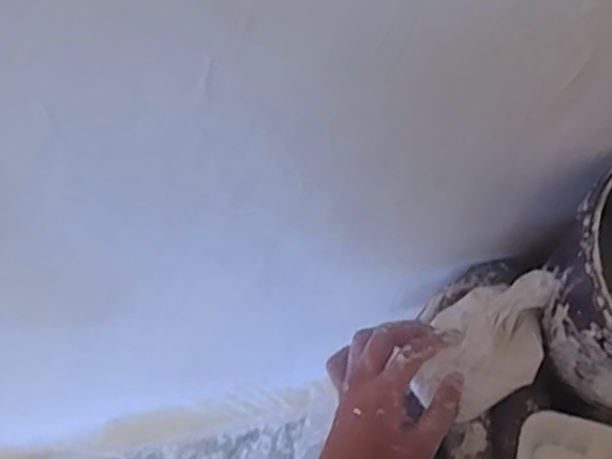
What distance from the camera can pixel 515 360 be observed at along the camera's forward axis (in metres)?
0.552

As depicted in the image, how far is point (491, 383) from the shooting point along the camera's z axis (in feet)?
1.820

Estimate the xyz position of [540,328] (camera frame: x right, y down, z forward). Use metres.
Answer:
(0.206, 0.087, 0.563)

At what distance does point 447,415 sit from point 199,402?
0.628m

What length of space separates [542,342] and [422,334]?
134 millimetres

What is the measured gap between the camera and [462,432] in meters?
0.553

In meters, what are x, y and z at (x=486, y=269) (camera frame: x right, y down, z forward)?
(0.184, 0.041, 0.655)

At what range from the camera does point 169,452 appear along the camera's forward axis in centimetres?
143.9

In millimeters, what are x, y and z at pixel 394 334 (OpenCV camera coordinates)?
(70, 79, 506)

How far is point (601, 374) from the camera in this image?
493 millimetres

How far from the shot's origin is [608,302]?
0.415m

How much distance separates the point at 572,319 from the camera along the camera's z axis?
1.605 feet

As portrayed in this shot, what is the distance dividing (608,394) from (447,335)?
152 mm

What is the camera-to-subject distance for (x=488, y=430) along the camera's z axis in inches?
22.37

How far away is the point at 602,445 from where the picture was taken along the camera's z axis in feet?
1.760
